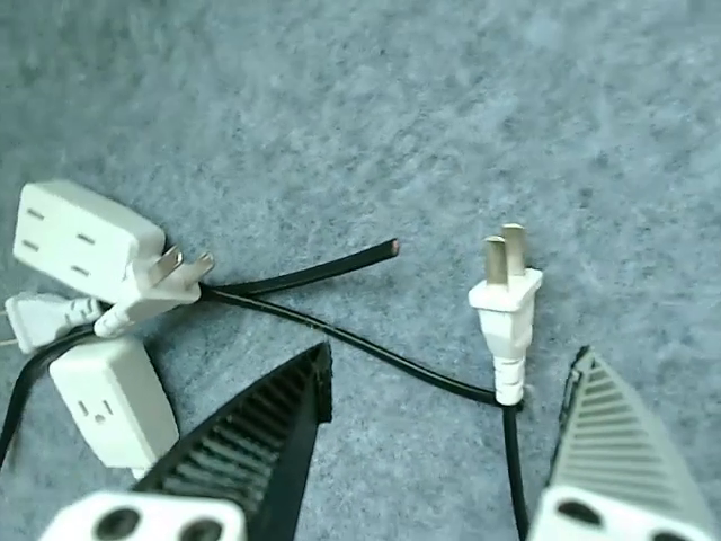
Checking: how far is the grey carpeted worktop seen at (451,113) from my camera right now (inches)? Reply in plain English.
Answer: 6 inches.
I'm trying to figure out if pixel (30,81) or pixel (399,139) is closer to the camera. Which? Reply in plain English.
Answer: I'd say pixel (399,139).
Order pixel (127,229) and pixel (557,269) by distance to the camera: which is closest? Reply in plain English.
Answer: The nearer one is pixel (557,269).
How far away from the viewer does pixel (456,356) sit (inches)? Reply in plain English.
Answer: I'd estimate 7 inches.
What depth would a depth sensor at the camera report for pixel (419,81) (inches)? Reply in plain English.
Answer: About 6 inches from the camera.
What's the depth of pixel (714,413) in this frame (inches)? Reply in plain English.
Answer: Maybe 6 inches.
what's the real distance the grey carpeted worktop seen at (451,113) to pixel (456,356)
I need it in inches. Reply in plain English.
Answer: Around 3 inches, point to point.
